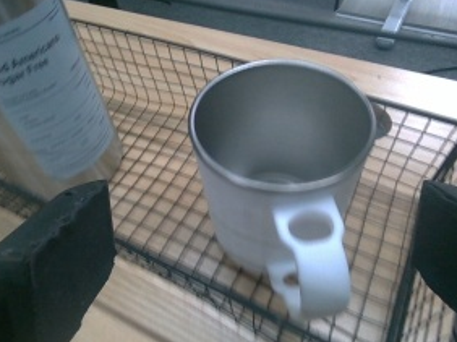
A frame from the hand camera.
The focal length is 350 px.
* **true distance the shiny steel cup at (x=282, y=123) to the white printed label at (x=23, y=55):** 14.9 centimeters.
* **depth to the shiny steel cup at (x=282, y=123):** 22.4 centimeters.
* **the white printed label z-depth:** 17.9 centimeters.
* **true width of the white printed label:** 5.4 centimeters.
